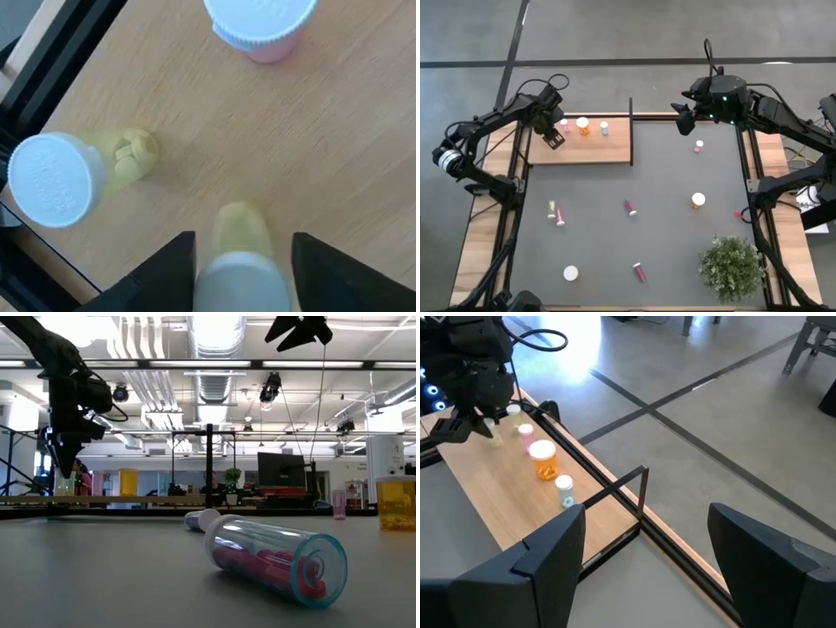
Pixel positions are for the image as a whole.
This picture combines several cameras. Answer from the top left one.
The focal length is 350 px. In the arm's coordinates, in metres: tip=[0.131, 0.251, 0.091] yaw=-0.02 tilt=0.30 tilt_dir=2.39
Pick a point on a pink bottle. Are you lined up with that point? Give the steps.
Pink bottle: pixel (257, 19)
Spot straight below the gripper: (245, 246)
Error right in the picture ~ 0.006 m
Error up in the picture ~ 0.060 m
Picture right, in the arm's axes = (cos(yaw), sin(yaw)) = (cos(-0.02), sin(-0.02)) = (1.000, -0.020)
Picture up, in the arm's axes = (-sin(yaw), cos(yaw)) = (0.020, 1.000)
Move = error right * picture right + error up * picture up = 0.006 * (1.000, -0.020) + 0.060 * (0.020, 1.000) = (0.007, 0.060) m
Goal = tip + move = (0.131, 0.251) + (0.007, 0.060) = (0.138, 0.311) m
Length of the move = sqrt(0.007**2 + 0.060**2) = 0.060 m
Lined up (within 0.02 m)? 0.060 >= 0.02, so no
